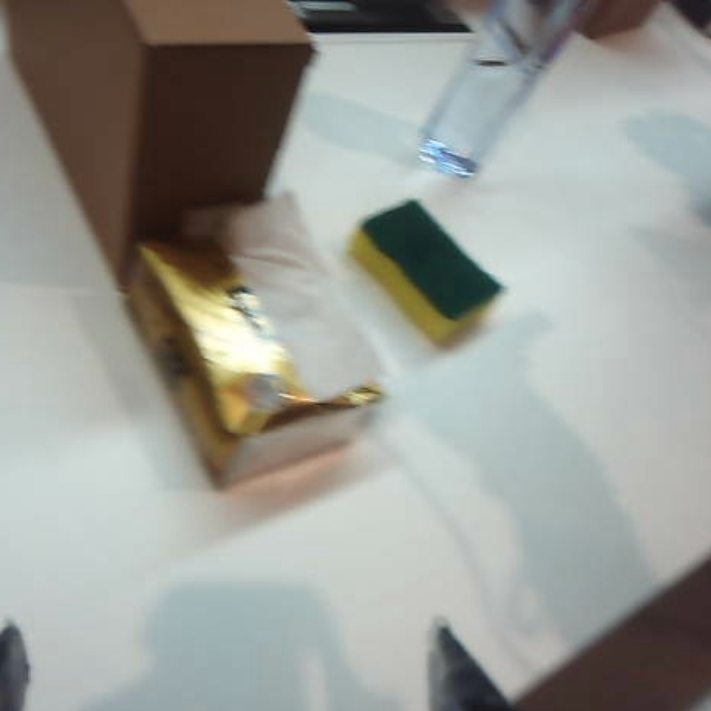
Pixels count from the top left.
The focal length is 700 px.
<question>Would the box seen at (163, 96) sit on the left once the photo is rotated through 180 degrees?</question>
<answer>no</answer>
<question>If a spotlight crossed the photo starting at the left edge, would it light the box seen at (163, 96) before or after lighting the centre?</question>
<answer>before</answer>
